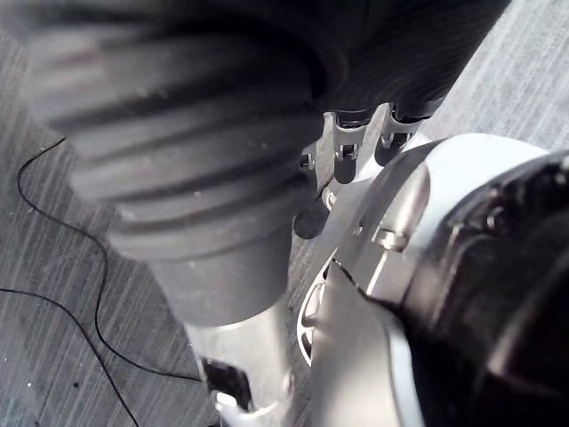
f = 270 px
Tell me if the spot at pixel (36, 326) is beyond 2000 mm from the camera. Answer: No
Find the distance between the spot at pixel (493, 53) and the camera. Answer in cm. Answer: Close to 53.4 cm.
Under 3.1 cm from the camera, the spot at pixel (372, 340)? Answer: No
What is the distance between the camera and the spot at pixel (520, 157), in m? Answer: Estimated at 0.071 m.
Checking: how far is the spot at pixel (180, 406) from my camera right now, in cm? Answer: About 73.1 cm.
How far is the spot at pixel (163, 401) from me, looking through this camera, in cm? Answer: Depth: 73.1 cm.
